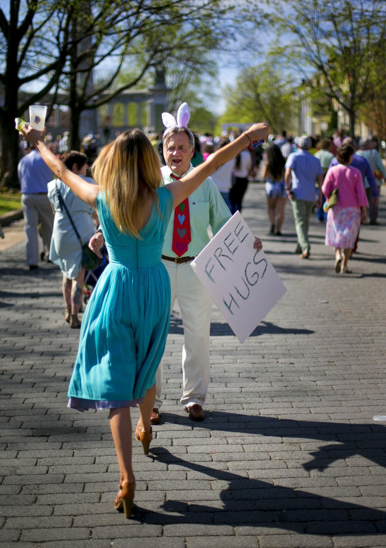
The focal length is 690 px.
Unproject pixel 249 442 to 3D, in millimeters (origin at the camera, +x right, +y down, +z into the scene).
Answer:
(368, 1091, 4461)

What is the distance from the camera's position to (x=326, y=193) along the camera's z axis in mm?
10898

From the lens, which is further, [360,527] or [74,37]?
[74,37]

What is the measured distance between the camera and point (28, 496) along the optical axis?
3697mm

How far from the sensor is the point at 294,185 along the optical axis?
1192 centimetres

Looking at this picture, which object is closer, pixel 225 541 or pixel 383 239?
pixel 225 541

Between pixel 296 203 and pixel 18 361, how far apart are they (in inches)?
270

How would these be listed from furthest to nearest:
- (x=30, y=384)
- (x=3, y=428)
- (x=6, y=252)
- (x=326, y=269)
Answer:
(x=6, y=252), (x=326, y=269), (x=30, y=384), (x=3, y=428)

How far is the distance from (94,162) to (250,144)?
0.99 meters

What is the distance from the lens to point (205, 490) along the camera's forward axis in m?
3.79

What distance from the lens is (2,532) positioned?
3.34 meters

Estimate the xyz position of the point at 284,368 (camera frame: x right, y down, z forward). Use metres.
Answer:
(0.80, 0.83, 6.05)

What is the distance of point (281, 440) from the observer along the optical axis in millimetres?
4480

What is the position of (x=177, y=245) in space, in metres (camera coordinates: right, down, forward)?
(-0.11, -0.19, 4.64)

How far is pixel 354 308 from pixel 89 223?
341 cm

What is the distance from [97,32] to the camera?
17969 mm

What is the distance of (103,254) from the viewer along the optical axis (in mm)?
7777

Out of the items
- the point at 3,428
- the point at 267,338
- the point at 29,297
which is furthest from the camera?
the point at 29,297

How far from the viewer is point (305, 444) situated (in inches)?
174

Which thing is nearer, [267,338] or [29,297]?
[267,338]

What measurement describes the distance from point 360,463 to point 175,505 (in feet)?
3.94

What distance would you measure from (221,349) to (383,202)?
17.3 m

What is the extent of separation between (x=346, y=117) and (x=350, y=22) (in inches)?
2245
